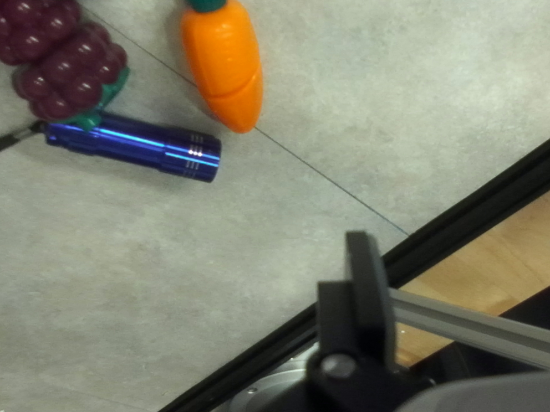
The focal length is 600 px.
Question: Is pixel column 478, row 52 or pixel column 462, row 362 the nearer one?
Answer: Pixel column 478, row 52

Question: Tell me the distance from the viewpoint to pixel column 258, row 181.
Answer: About 371 millimetres

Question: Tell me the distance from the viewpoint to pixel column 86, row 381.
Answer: About 508 millimetres

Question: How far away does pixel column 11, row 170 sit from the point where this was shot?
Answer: About 352 millimetres

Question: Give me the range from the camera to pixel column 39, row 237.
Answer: About 389 millimetres

